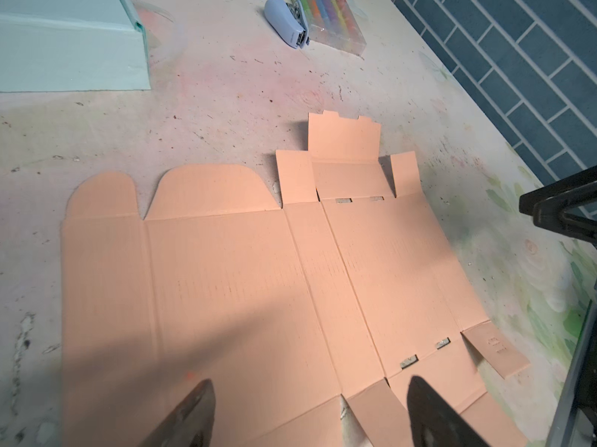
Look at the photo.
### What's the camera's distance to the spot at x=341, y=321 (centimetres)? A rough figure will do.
about 19 cm

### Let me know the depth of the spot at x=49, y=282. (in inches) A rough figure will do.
about 6 in

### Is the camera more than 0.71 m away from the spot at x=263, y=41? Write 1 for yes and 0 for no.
0

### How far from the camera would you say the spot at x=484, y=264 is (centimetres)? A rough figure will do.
about 29 cm

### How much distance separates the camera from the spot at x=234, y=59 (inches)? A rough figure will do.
about 12 in

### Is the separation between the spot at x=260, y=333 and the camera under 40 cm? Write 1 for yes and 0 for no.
1

